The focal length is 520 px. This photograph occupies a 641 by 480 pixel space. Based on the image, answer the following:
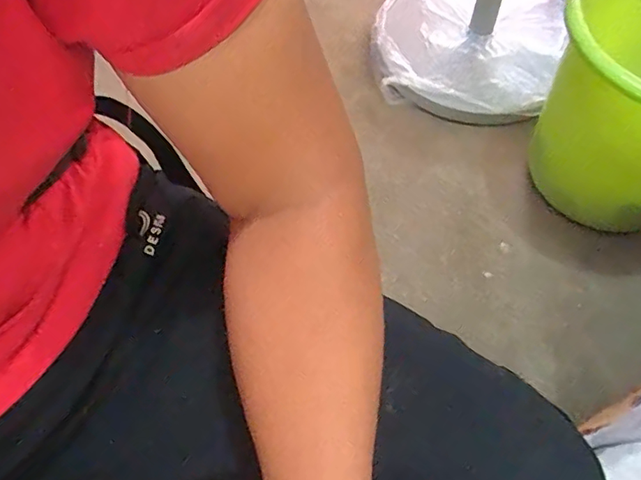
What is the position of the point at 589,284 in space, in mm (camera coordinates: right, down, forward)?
(441, 73, 836)

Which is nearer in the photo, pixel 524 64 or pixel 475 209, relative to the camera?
pixel 475 209

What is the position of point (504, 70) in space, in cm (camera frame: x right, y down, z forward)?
(35.4, -32.7, 99.0)

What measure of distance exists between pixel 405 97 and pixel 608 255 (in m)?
0.456

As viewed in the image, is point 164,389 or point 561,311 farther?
point 561,311

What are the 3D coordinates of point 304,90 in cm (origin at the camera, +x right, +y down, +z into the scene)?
(-0.7, -7.0, 24.7)

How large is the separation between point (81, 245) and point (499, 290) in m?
0.672

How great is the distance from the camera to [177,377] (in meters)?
0.374

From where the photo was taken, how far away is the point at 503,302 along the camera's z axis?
83.2cm

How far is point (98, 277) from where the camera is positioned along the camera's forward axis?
344 mm

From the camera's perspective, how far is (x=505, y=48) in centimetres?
100.1

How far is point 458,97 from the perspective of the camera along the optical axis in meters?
0.972

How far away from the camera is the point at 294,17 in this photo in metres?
0.234

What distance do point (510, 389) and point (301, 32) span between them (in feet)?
0.788

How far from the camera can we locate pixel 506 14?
108.4cm

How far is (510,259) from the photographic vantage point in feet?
2.807

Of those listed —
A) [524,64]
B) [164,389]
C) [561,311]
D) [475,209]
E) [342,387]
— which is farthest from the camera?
[524,64]

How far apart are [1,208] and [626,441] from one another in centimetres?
43.9

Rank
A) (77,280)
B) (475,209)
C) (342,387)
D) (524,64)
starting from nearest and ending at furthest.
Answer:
1. (342,387)
2. (77,280)
3. (475,209)
4. (524,64)

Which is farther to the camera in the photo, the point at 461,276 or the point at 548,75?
the point at 548,75

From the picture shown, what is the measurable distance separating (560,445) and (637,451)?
0.416 feet

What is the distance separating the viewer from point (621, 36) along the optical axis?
0.881 metres

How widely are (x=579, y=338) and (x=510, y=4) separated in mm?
730
